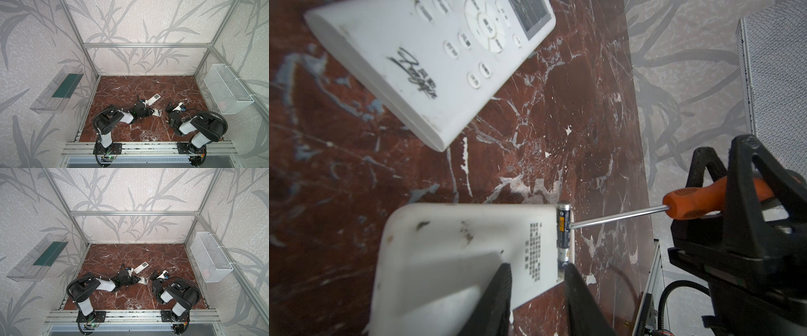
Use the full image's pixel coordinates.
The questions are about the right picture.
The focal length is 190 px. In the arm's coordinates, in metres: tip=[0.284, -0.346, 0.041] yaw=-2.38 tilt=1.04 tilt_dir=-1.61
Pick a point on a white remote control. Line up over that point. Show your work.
White remote control: at (458, 247)
Spot straight below the gripper: (517, 271)
Gap right in the image ≈ -0.033 m
Gap up in the image ≈ 0.016 m
Image right, in the arm's axes = (cos(yaw), sin(yaw)) = (cos(-2.38), sin(-2.38)) = (-0.724, -0.690)
Image up, in the arm's axes = (-sin(yaw), cos(yaw)) = (0.690, -0.724)
Move = gap right * image right + gap up * image up = -0.033 * (-0.724, -0.690) + 0.016 * (0.690, -0.724) = (0.035, 0.011) m
Goal = tip + move = (0.284, -0.346) + (0.035, 0.011) = (0.319, -0.335) m
Length of the move = sqrt(0.035^2 + 0.011^2) = 0.037 m
Lined up before the move (within 0.02 m)? 0.037 >= 0.02, so no
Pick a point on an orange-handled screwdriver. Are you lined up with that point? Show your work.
Orange-handled screwdriver: at (700, 201)
Spot straight below the gripper: (517, 271)
Gap right in the image ≈ 0.114 m
Gap up in the image ≈ 0.035 m
Image right, in the arm's axes = (cos(yaw), sin(yaw)) = (cos(-2.38), sin(-2.38)) = (-0.724, -0.690)
Image up, in the arm's axes = (-sin(yaw), cos(yaw)) = (0.690, -0.724)
Move = gap right * image right + gap up * image up = 0.114 * (-0.724, -0.690) + 0.035 * (0.690, -0.724) = (-0.058, -0.104) m
Goal = tip + move = (0.284, -0.346) + (-0.058, -0.104) = (0.226, -0.450) m
Length of the move = sqrt((-0.058)^2 + (-0.104)^2) = 0.119 m
Lined up (within 0.02 m)? 0.119 >= 0.02, so no
